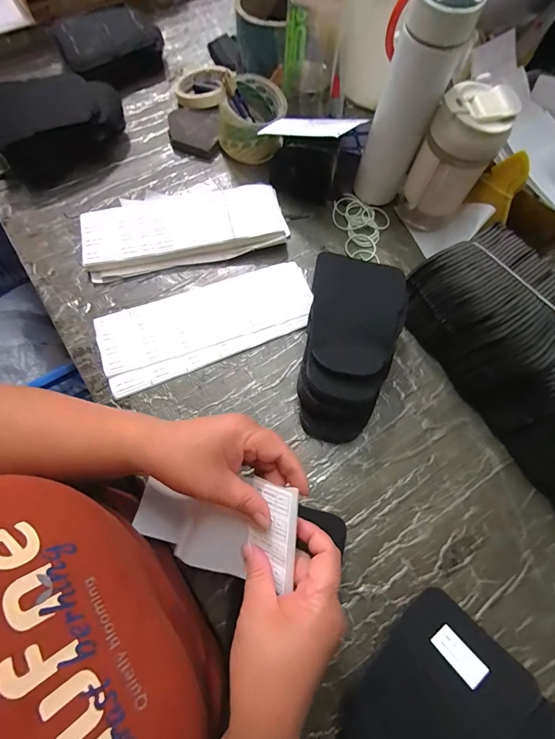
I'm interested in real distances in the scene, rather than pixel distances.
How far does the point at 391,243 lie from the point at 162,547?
0.47 meters

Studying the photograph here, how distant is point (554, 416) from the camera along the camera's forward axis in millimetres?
342

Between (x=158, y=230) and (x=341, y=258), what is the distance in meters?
0.23

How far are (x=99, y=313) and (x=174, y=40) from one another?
52.9 centimetres

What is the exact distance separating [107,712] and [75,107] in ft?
2.02

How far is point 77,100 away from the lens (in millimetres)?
479

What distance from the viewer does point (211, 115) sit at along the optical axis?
0.54 metres

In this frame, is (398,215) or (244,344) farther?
(398,215)

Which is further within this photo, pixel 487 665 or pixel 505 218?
pixel 505 218

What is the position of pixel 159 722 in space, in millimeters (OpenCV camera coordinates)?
(-67, 201, 205)

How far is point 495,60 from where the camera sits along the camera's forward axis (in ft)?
1.40

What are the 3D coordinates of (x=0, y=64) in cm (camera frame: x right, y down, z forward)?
(-43.8, -48.3, 56.8)

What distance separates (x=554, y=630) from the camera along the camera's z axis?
1.151 feet

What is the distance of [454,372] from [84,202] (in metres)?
0.54

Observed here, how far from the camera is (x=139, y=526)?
0.36m

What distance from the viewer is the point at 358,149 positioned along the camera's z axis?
514mm

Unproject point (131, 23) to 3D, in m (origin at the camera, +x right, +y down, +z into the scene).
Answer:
(-0.229, -0.542, 0.564)

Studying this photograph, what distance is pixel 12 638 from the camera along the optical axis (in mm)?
181

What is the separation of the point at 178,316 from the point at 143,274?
0.08m

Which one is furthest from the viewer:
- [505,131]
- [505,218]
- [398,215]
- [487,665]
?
[398,215]

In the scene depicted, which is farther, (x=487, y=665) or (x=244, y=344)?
(x=244, y=344)

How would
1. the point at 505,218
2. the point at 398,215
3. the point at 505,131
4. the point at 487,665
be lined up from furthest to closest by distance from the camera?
the point at 398,215 > the point at 505,218 > the point at 505,131 > the point at 487,665

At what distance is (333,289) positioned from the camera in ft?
1.29
